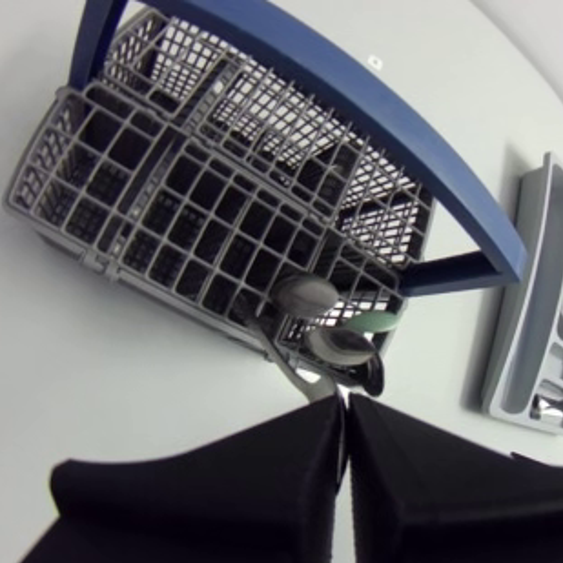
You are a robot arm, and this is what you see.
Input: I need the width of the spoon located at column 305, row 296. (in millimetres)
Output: 24
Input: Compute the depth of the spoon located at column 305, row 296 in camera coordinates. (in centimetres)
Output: 21.5
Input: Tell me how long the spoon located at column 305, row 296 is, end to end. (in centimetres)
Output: 3.6
